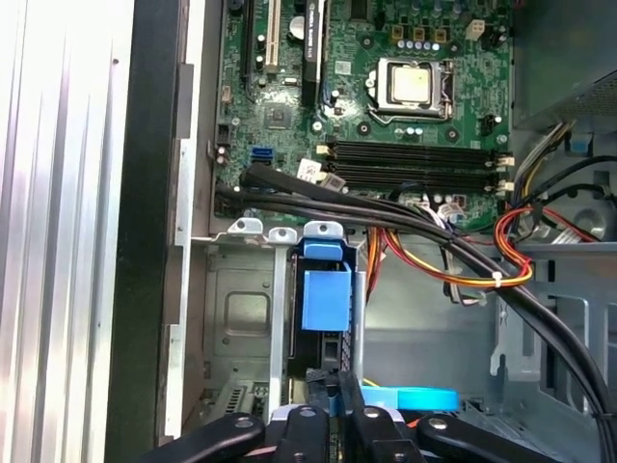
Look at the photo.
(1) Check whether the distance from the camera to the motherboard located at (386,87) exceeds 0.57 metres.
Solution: no
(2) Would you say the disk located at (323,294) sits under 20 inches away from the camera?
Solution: yes
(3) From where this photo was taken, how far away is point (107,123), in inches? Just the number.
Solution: 12.8
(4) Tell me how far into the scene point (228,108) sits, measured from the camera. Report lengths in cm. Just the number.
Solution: 31.1
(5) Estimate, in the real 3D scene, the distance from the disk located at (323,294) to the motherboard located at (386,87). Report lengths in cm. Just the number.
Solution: 21.8
